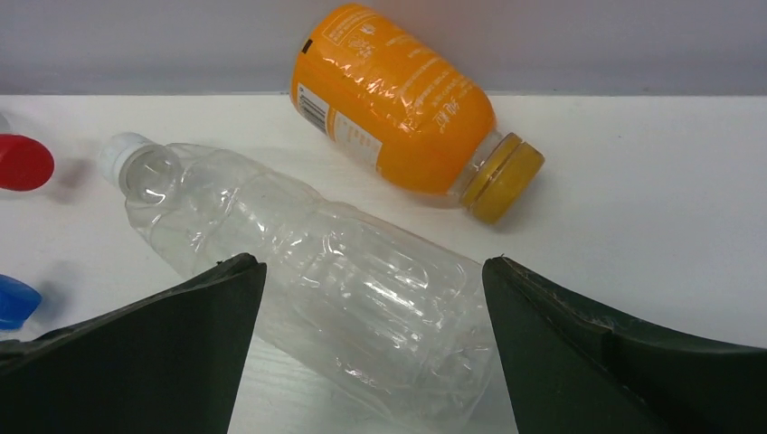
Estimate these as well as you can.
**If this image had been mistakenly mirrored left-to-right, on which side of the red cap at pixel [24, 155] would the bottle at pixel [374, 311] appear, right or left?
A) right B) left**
B) left

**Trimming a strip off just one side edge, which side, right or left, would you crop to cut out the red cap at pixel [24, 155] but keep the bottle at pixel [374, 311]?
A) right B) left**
B) left

